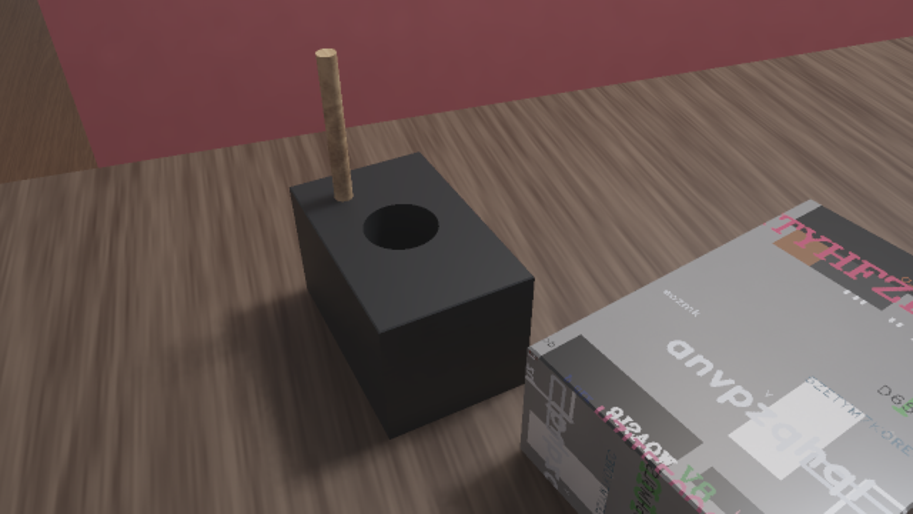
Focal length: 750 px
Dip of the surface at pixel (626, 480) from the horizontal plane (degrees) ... 90
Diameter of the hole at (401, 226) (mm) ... 29
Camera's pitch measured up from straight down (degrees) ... 51
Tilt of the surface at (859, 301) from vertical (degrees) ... 90
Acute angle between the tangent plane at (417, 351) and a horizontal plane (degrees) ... 90
